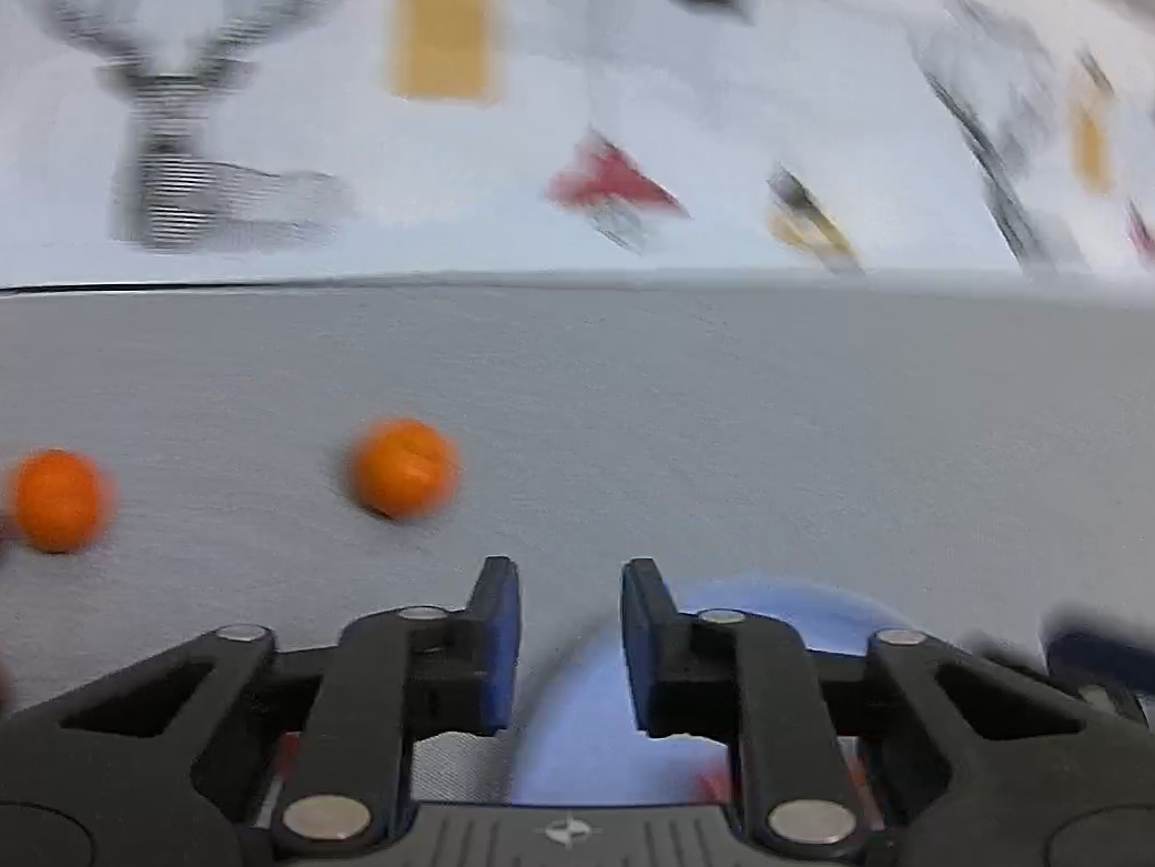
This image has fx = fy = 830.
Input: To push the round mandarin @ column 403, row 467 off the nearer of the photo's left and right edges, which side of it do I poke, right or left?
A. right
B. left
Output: A
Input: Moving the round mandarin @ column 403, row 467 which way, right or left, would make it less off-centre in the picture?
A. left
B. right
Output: B
